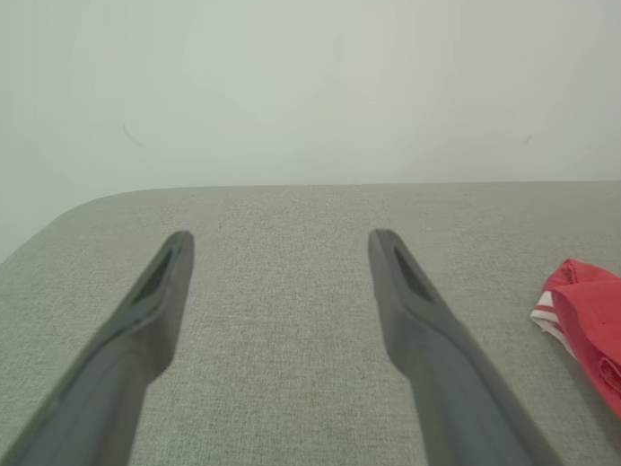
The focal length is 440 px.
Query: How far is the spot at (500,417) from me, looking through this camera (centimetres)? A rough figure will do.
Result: It's 7 cm away.
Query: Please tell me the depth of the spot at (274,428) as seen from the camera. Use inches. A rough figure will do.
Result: Estimated at 9 in.
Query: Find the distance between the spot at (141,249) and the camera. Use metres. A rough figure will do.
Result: 0.39 m or so.
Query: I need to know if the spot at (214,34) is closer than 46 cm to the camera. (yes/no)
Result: No
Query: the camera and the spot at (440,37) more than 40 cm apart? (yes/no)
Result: Yes
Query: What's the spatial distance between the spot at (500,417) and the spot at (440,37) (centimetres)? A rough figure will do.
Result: Close to 61 cm.
